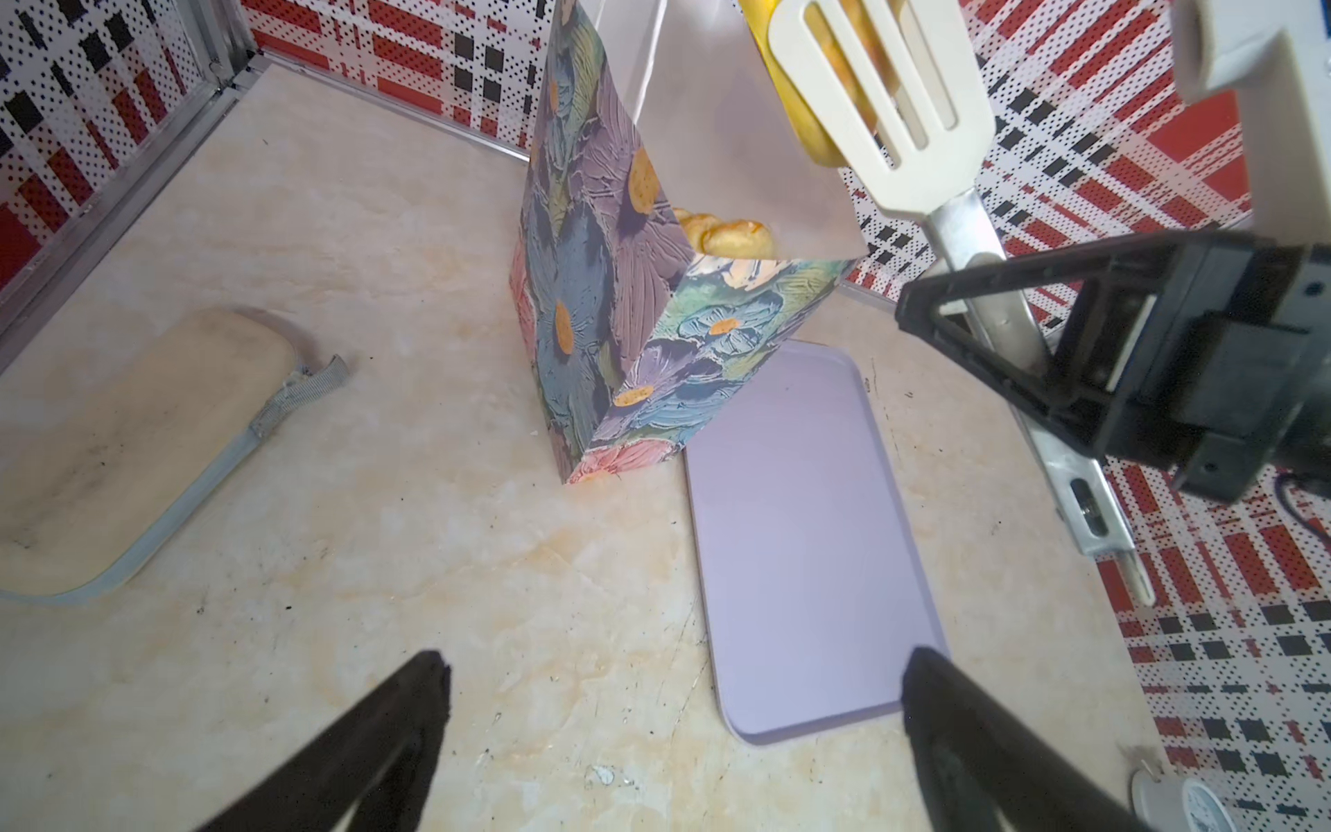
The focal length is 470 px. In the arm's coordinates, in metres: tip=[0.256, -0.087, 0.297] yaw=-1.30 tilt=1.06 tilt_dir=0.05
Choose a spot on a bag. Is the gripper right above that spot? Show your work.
Bag: at (598, 302)
Spot straight below the gripper: (517, 710)
Error right in the picture ≈ -0.004 m
Error up in the picture ≈ 0.190 m
Picture right, in the arm's axes = (cos(yaw), sin(yaw)) = (cos(-1.30), sin(-1.30)) = (0.267, -0.964)
Picture up, in the arm's axes = (-sin(yaw), cos(yaw)) = (0.964, 0.267)
Move = error right × picture right + error up × picture up = -0.004 × (0.267, -0.964) + 0.190 × (0.964, 0.267) = (0.182, 0.055) m
Target = tip + move = (0.256, -0.087) + (0.182, 0.055) = (0.438, -0.032) m
Distance to move = √(0.182² + 0.055²) = 0.190 m
Lined up (within 0.02 m)? 0.190 ≥ 0.02, so no
